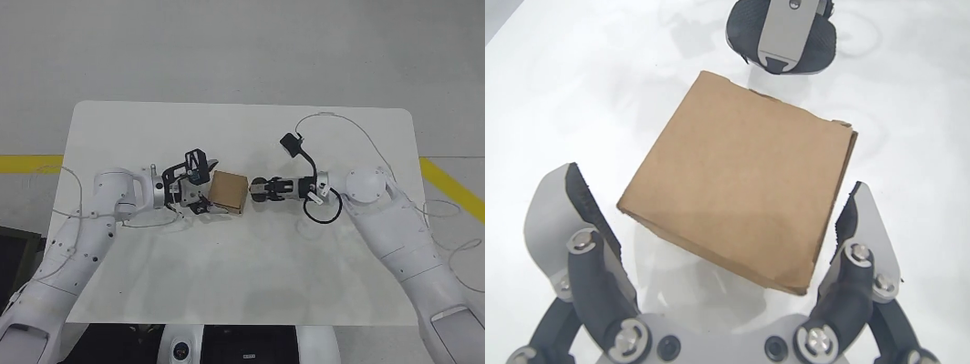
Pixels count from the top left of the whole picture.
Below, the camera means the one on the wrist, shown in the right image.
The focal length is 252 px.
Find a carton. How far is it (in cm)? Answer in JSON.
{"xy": [742, 185], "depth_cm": 10.2}
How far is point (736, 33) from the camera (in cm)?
13.2
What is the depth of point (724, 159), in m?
0.106
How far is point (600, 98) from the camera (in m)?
0.216
